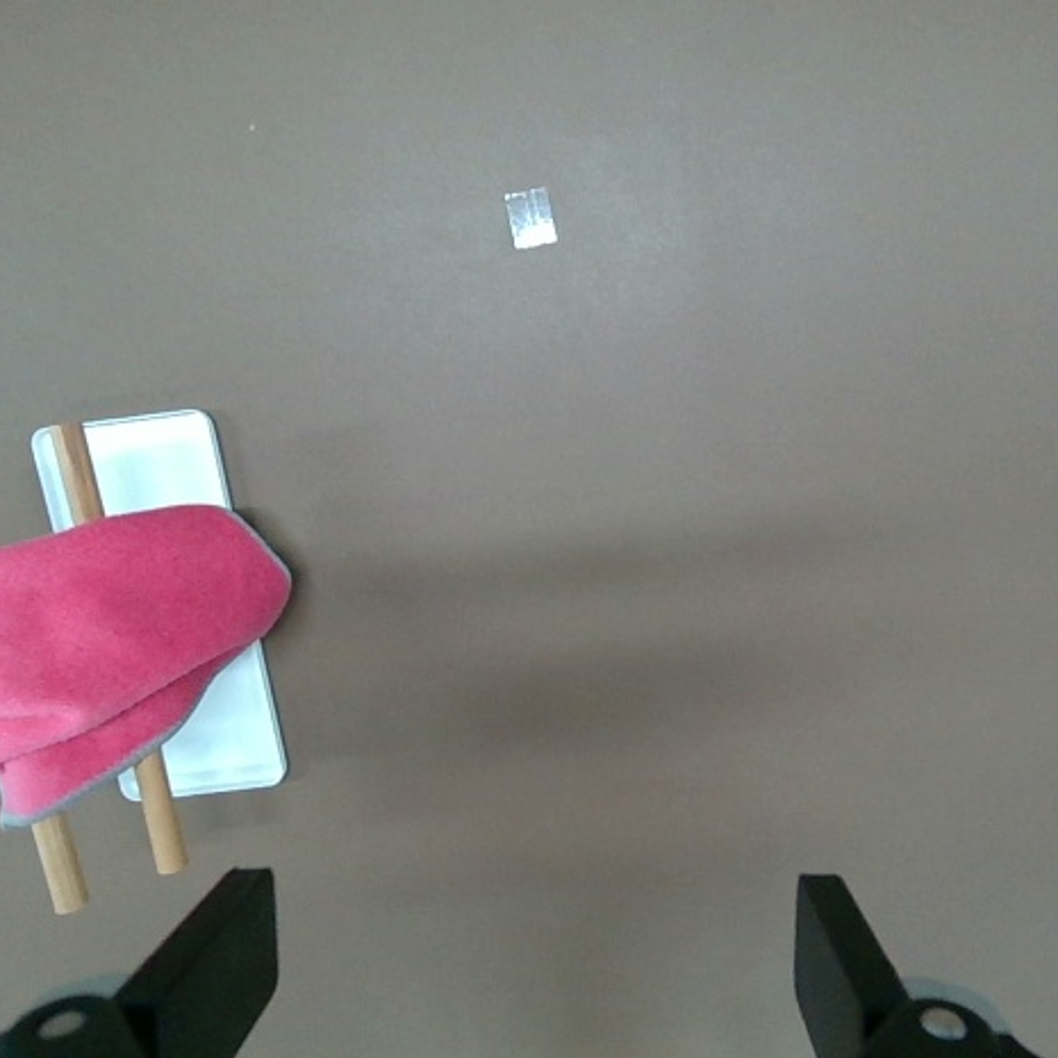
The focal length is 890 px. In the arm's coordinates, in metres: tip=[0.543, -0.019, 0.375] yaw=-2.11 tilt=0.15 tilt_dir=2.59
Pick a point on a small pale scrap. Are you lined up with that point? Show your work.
Small pale scrap: pixel (531, 217)
Going straight down, the gripper lands at: (579, 510)
Offset right in the image ≈ -0.024 m
Offset up in the image ≈ 0.169 m
Image right, in the arm's axes = (cos(yaw), sin(yaw)) = (cos(-2.11), sin(-2.11)) = (-0.513, -0.858)
Image up, in the arm's axes = (-sin(yaw), cos(yaw)) = (0.858, -0.513)
Move = offset right × image right + offset up × image up = -0.024 × (-0.513, -0.858) + 0.169 × (0.858, -0.513) = (0.157, -0.066) m
Target = tip + move = (0.543, -0.019) + (0.157, -0.066) = (0.700, -0.085) m
Distance to move = √(0.157² + (-0.066)²) = 0.170 m
Lined up (within 0.02 m)? 0.170 ≥ 0.02, so no
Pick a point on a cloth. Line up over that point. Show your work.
Cloth: pixel (92, 631)
Going straight down, the gripper lands at: (579, 510)
Offset right in the image ≈ -0.232 m
Offset up in the image ≈ -0.031 m
Image right, in the arm's axes = (cos(yaw), sin(yaw)) = (cos(-2.11), sin(-2.11)) = (-0.513, -0.858)
Image up, in the arm's axes = (-sin(yaw), cos(yaw)) = (0.858, -0.513)
Move = offset right × image right + offset up × image up = -0.232 × (-0.513, -0.858) + (-0.031) × (0.858, -0.513) = (0.092, 0.215) m
Target = tip + move = (0.543, -0.019) + (0.092, 0.215) = (0.635, 0.196) m
Distance to move = √(0.092² + 0.215²) = 0.234 m
Lined up to begin with (within 0.02 m)? 0.234 ≥ 0.02, so no
